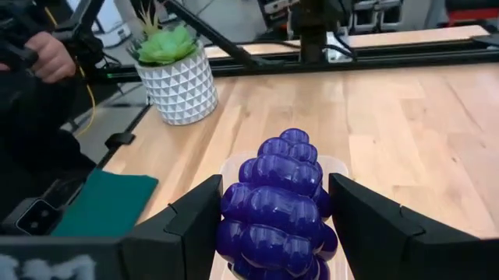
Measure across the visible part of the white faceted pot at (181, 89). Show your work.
True span ≈ 12.8 cm
Edges: (150, 98), (212, 77)
Span in pixels = √((212 - 150)² + (98 - 77)²) = 65 px
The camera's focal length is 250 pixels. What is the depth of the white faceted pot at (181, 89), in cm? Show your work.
Depth = focal length · true span / span in pixels = 250 · 12.8 / 65 = 49.2 cm
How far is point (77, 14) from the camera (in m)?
0.669
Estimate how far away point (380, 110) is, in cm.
45.0
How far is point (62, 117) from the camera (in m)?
0.761
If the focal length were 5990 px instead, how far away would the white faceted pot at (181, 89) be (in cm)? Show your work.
Depth = focal length · true span / span in pixels = 5990 · 12.8 / 65 = 1179.6 cm
